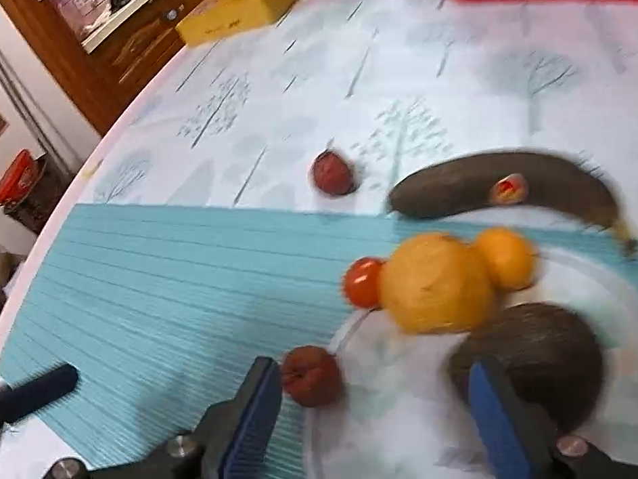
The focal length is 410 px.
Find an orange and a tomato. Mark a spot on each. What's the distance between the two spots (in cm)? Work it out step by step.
Orange: pixel (510, 257), depth: about 20.0 cm
Tomato: pixel (360, 281), depth: about 21.9 cm
Offset across the image: about 7.7 cm
Depth offset = 21.9 - 20.0 = 1.9 cm
Straight-line distance = sqrt(offset across the image^2 + depth offset^2) = sqrt(7.7^2 + 1.9^2) = 7.9 cm
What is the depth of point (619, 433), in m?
0.161
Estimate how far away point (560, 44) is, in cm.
32.8
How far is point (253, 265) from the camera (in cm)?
27.4
